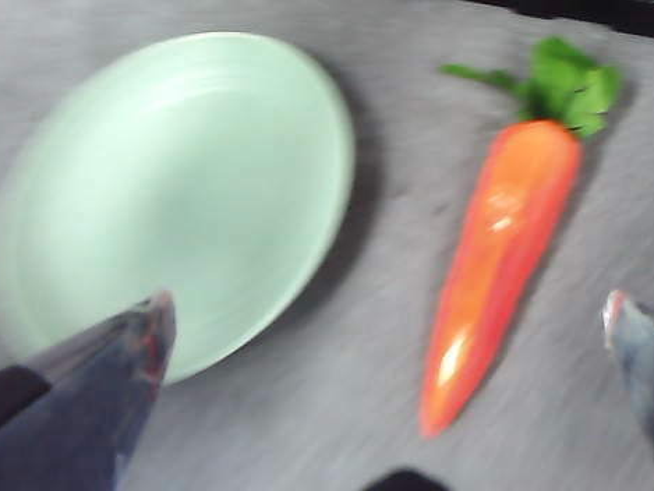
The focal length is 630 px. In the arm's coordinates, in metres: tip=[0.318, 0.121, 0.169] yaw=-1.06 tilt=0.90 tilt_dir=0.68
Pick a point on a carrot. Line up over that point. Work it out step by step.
Carrot: at (526, 182)
Going straight down, the gripper lands at: (468, 425)
Offset right in the picture ≈ 0.034 m
Offset up in the picture ≈ 0.091 m
Picture right, in the arm's axes = (cos(yaw), sin(yaw)) = (cos(-1.06), sin(-1.06)) = (0.489, -0.872)
Picture up, in the arm's axes = (-sin(yaw), cos(yaw)) = (0.872, 0.489)
Move = offset right × picture right + offset up × picture up = 0.034 × (0.489, -0.872) + 0.091 × (0.872, 0.489) = (0.096, 0.015) m
Goal = tip + move = (0.318, 0.121) + (0.096, 0.015) = (0.414, 0.136) m
Distance to move = √(0.096² + 0.015²) = 0.097 m
Lined up already (within 0.02 m)? 0.097 ≥ 0.02, so no
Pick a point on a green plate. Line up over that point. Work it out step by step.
Green plate: at (191, 175)
Going straight down, the gripper lands at: (468, 425)
Offset right in the picture ≈ -0.150 m
Offset up in the picture ≈ 0.138 m
Picture right, in the arm's axes = (cos(yaw), sin(yaw)) = (cos(-1.06), sin(-1.06)) = (0.489, -0.872)
Picture up, in the arm's axes = (-sin(yaw), cos(yaw)) = (0.872, 0.489)
Move = offset right × picture right + offset up × picture up = -0.150 × (0.489, -0.872) + 0.138 × (0.872, 0.489) = (0.047, 0.198) m
Goal = tip + move = (0.318, 0.121) + (0.047, 0.198) = (0.365, 0.319) m
Distance to move = √(0.047² + 0.198²) = 0.204 m
Lined up already (within 0.02 m)? 0.204 ≥ 0.02, so no
